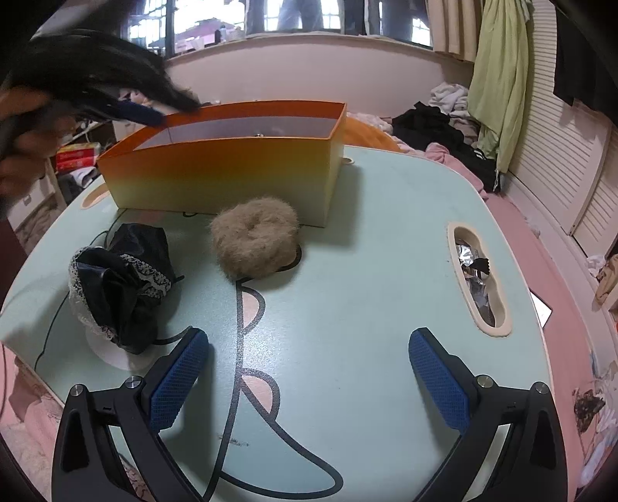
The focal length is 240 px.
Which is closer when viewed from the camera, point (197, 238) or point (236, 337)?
point (236, 337)

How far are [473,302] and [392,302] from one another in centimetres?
6.0

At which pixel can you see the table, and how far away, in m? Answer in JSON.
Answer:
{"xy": [367, 270], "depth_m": 0.152}

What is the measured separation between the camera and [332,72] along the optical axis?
3.377 feet

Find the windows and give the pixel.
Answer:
(293,15)

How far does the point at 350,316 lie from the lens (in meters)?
0.129

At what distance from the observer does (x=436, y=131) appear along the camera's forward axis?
2.899 ft

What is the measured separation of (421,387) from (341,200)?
161 millimetres

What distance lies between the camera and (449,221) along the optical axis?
19.0 centimetres

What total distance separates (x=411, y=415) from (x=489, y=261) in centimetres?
14.1

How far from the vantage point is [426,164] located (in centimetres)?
26.4

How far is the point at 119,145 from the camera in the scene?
17.4 cm

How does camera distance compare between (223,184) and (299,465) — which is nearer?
(299,465)

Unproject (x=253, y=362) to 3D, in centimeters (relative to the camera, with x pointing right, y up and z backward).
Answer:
(-2.7, -5.0, -11.1)

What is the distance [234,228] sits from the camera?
13.3cm

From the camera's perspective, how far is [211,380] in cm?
10.2

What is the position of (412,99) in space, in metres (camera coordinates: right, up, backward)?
(0.599, 0.942, -1.046)

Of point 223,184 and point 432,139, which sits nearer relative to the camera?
point 223,184

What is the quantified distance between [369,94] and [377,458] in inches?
58.80
